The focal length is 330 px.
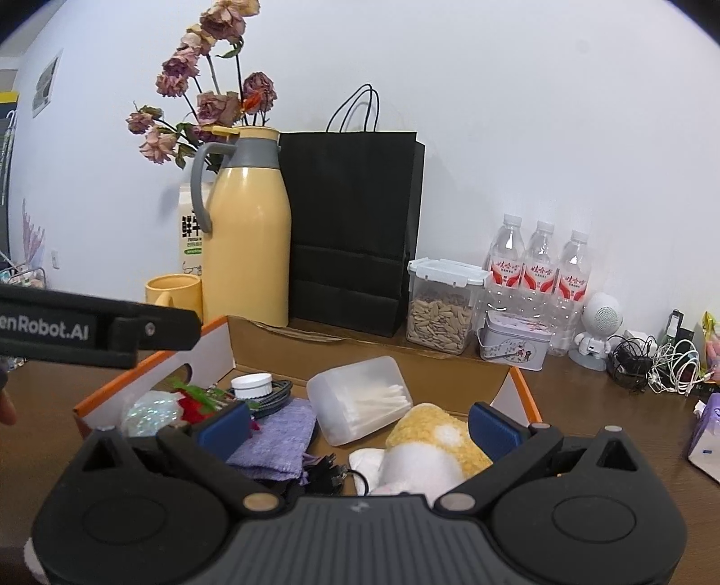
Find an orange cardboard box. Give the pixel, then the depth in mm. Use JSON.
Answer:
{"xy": [524, 391], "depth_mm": 268}

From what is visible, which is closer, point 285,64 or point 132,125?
point 132,125

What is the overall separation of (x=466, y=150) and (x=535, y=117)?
0.154 meters

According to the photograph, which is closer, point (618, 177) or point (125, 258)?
point (618, 177)

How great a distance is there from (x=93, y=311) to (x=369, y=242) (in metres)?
0.465

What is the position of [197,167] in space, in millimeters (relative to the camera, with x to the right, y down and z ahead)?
(-213, -205, 363)

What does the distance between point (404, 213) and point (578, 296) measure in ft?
1.072

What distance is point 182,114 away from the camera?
0.659 m

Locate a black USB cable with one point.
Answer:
(326, 473)

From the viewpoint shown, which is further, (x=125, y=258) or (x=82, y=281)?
(x=82, y=281)

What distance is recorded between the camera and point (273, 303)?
0.488 meters

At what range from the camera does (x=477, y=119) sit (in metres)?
0.493

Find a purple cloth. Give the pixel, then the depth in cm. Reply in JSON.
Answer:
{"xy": [279, 438], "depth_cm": 23.1}

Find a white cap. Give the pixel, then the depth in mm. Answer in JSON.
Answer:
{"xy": [252, 385], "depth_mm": 289}

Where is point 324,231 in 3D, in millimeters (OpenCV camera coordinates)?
(-61, -154, 539)

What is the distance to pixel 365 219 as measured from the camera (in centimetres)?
50.6

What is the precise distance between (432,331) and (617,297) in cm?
39.0

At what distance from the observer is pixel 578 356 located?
515 mm

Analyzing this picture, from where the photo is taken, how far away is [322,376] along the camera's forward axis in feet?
0.937

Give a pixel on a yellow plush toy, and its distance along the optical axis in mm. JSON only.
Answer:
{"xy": [432, 443], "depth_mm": 205}

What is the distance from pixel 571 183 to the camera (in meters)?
0.474

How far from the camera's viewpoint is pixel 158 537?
0.131ft
